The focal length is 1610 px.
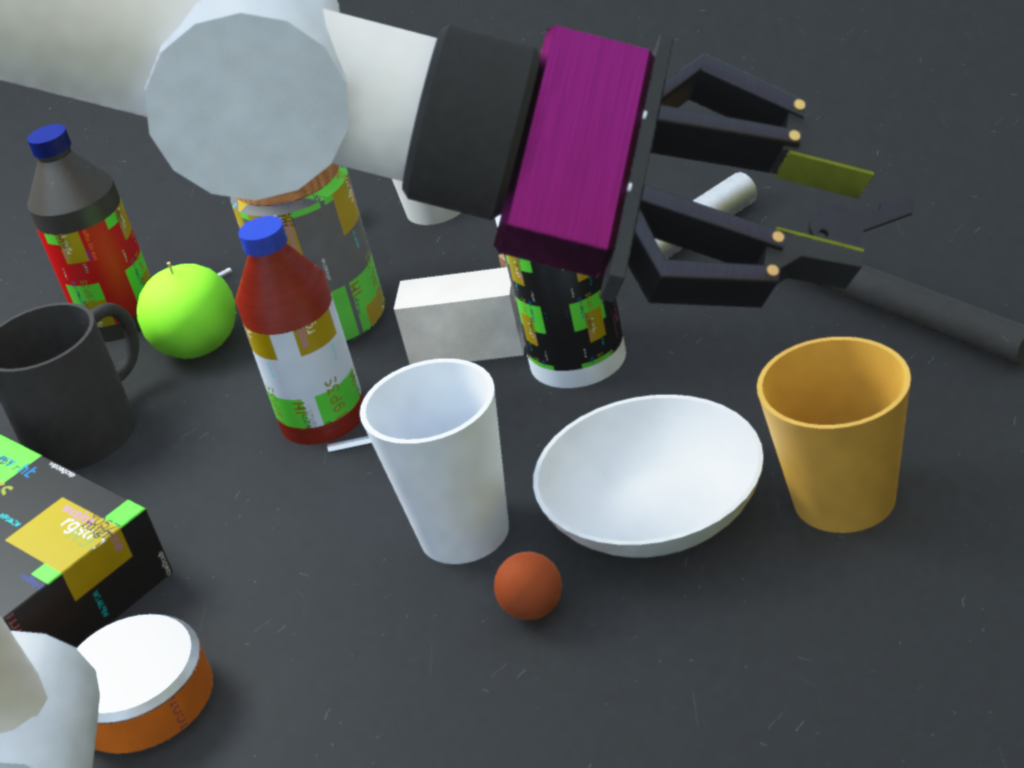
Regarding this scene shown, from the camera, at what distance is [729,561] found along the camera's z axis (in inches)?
37.78

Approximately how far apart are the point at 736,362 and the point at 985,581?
0.269 metres

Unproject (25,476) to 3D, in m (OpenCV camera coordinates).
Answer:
(-0.324, 0.062, 1.074)

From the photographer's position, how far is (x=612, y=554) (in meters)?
0.955

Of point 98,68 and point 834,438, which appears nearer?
point 98,68

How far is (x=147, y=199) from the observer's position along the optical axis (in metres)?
1.497

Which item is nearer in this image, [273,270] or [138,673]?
[138,673]

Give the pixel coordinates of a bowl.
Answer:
(649,474)

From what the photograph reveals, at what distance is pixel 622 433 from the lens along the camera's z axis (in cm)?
104.5

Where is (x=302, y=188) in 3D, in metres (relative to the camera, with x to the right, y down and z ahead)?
(-0.150, -0.140, 1.153)

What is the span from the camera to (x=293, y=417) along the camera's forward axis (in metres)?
1.125

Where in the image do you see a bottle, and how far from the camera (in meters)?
[296,337], 1.084 meters

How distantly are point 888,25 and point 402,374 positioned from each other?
72.0 centimetres

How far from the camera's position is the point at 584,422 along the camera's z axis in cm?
103.8

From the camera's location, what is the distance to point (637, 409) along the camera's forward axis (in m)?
1.044

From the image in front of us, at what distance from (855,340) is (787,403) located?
55mm

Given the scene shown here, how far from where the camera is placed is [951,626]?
885mm

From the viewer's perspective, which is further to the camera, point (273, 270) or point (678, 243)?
point (273, 270)

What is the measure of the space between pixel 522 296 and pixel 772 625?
0.306 metres
